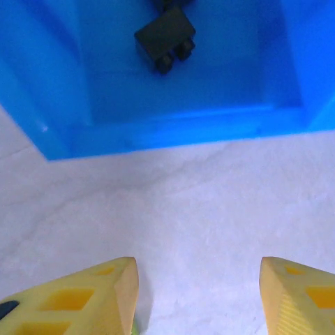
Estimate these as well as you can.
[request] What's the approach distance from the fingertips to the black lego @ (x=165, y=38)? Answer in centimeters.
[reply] I'd say 11.2 cm.
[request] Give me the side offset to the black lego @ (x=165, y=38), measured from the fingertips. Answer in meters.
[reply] About 0.019 m to the left.
